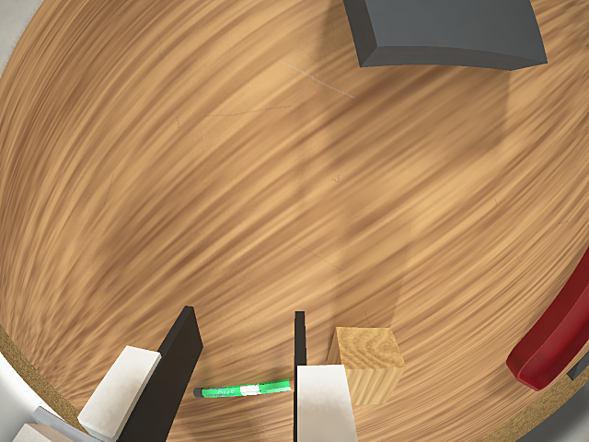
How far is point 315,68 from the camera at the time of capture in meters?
0.095

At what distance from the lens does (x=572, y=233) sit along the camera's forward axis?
0.368 ft

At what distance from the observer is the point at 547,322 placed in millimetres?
126

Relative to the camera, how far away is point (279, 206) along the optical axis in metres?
0.114

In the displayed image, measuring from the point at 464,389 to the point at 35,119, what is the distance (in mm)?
389

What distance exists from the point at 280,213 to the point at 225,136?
41 mm

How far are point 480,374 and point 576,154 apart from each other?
7.37 inches

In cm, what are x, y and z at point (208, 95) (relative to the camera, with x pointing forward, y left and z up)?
(10.0, 3.7, 5.5)

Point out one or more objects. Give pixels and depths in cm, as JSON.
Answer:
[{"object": "block", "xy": [367, 362], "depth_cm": 10.8}, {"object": "pencil", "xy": [244, 389], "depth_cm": 14.9}, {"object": "tray", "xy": [556, 342], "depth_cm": 14.4}]

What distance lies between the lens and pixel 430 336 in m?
0.137

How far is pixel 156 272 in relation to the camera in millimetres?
128

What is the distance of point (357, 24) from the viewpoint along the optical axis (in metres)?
0.078

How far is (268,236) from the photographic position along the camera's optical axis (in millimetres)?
119

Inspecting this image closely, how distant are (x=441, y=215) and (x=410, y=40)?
0.265 ft

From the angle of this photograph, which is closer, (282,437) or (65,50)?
(65,50)

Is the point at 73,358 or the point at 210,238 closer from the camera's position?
the point at 210,238

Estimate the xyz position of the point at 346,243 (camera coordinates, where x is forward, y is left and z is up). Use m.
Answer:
(0.119, -0.024, -0.010)
